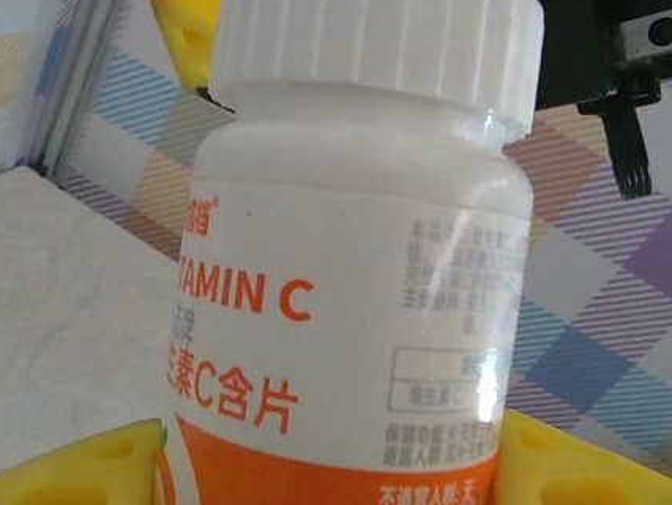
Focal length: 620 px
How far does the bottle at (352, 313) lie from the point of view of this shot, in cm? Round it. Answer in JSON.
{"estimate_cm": 7}
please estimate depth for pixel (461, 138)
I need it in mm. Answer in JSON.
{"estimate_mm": 72}
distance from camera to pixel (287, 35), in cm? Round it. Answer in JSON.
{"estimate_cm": 7}
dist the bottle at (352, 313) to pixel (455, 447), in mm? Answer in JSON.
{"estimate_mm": 21}
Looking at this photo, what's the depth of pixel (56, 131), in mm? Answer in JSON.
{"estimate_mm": 736}
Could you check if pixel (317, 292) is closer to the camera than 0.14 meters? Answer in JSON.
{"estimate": true}
